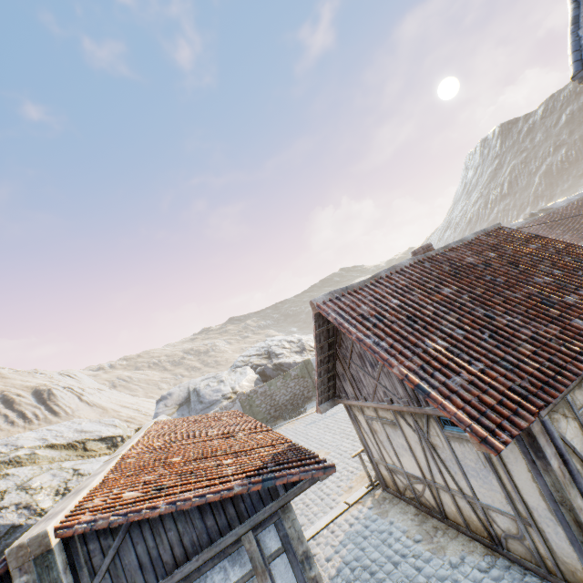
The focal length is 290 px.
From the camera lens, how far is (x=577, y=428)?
14.9 feet

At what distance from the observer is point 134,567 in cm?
410

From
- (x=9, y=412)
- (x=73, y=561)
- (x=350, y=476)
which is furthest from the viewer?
(x=9, y=412)

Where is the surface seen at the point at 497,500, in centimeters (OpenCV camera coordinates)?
(375, 380, 530)

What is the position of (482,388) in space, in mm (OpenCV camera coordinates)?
(3025, 1538, 4621)

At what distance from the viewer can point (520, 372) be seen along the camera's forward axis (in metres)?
4.89

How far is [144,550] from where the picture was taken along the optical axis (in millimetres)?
4180

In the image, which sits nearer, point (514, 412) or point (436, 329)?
point (514, 412)

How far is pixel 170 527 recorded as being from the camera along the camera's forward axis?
4.35 m

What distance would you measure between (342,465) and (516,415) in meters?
9.25

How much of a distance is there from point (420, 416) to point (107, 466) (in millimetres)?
7151

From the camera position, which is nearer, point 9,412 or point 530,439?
point 530,439

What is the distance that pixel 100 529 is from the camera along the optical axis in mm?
4098

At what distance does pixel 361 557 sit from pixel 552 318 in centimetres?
699

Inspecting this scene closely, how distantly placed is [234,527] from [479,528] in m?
5.07

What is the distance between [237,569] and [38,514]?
13172mm

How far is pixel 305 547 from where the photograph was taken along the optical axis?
16.0ft

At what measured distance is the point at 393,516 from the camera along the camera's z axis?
788 centimetres

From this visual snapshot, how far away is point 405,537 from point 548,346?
5.56 meters

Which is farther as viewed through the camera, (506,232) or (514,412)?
(506,232)

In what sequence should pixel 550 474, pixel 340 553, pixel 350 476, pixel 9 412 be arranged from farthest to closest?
pixel 9 412 > pixel 350 476 > pixel 340 553 > pixel 550 474

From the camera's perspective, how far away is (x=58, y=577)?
144 inches

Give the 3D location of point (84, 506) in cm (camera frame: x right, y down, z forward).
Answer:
(-326, 338, 459)
